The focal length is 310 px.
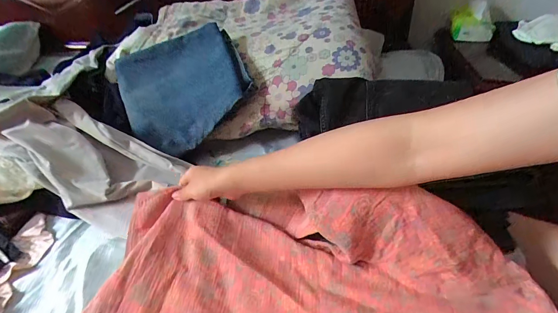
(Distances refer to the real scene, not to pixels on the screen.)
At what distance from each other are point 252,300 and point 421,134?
265 mm

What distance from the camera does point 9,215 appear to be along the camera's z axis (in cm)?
47.5

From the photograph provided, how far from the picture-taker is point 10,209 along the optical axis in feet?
1.573

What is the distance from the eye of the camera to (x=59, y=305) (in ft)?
1.264

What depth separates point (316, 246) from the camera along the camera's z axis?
0.409 m

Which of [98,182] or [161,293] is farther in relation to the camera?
[98,182]

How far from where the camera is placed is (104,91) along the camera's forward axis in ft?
2.020

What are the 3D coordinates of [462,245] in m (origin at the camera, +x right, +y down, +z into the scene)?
(0.210, 0.102, 0.349)

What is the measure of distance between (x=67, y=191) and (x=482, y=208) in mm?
632

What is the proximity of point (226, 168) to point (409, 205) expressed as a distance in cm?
22.5

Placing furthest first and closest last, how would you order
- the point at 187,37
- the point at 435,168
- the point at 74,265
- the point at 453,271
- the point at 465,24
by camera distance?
1. the point at 465,24
2. the point at 187,37
3. the point at 74,265
4. the point at 453,271
5. the point at 435,168

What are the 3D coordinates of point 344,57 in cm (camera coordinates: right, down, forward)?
(11.9, -18.0, 55.3)

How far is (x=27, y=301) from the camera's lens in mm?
393

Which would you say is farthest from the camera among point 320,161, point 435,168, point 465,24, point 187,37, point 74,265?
point 465,24

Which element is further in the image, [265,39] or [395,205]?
[265,39]

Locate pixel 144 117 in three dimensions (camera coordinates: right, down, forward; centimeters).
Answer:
(-25.8, -7.6, 58.5)

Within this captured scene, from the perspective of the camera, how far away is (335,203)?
0.361m

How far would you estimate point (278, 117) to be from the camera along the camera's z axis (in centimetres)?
56.6

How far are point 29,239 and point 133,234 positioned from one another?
0.546ft

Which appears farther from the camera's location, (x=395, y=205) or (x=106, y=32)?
(x=106, y=32)

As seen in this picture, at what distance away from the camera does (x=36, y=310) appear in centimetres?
38.3

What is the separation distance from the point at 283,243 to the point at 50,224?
375mm

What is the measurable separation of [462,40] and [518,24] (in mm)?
152
